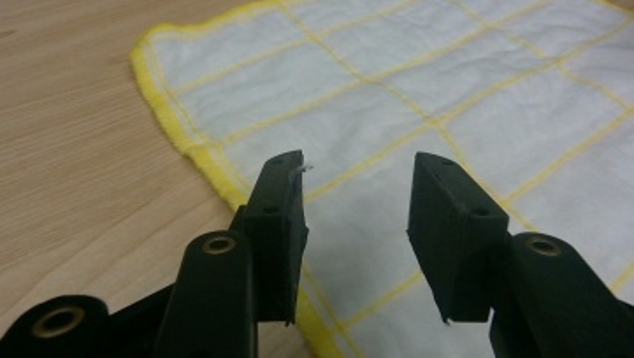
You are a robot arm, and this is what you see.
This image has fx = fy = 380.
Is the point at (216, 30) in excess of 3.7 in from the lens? Yep
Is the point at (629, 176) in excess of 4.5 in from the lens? Yep
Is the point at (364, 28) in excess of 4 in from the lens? Yep
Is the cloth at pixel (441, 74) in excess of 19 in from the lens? Nope
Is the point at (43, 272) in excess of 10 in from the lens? Nope
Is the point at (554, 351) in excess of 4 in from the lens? Nope
